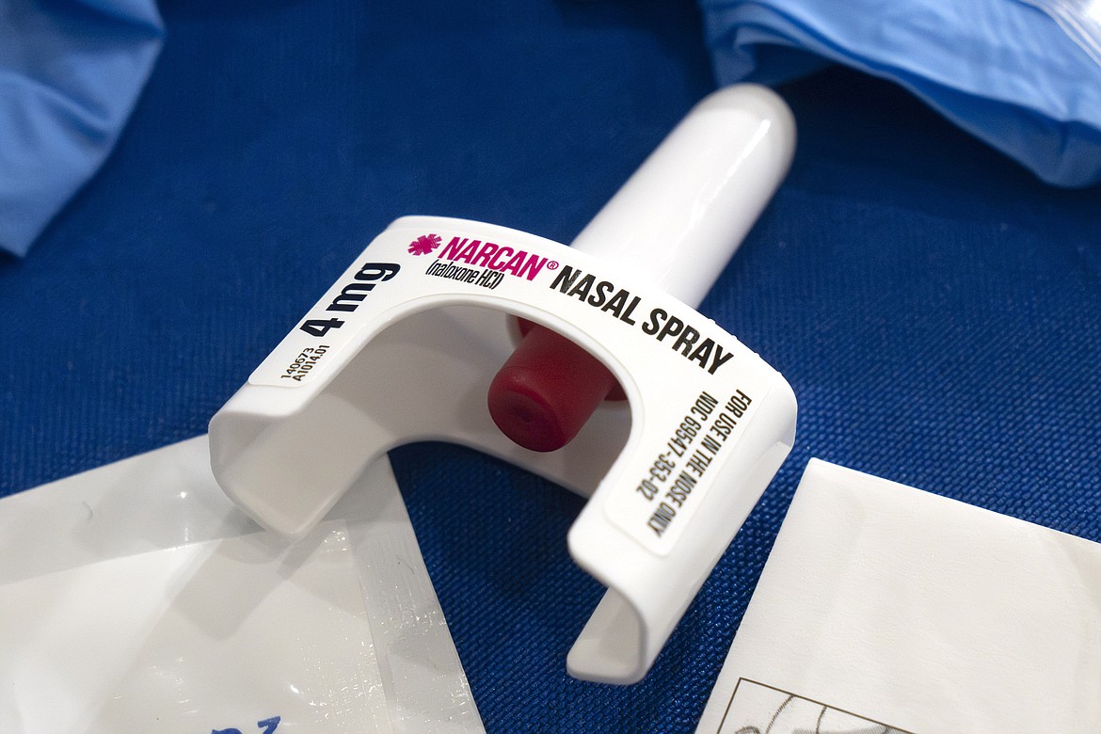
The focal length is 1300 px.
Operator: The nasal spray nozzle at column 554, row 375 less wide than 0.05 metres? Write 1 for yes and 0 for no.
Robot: 1
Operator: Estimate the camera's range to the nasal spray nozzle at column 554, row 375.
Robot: 0.107 metres
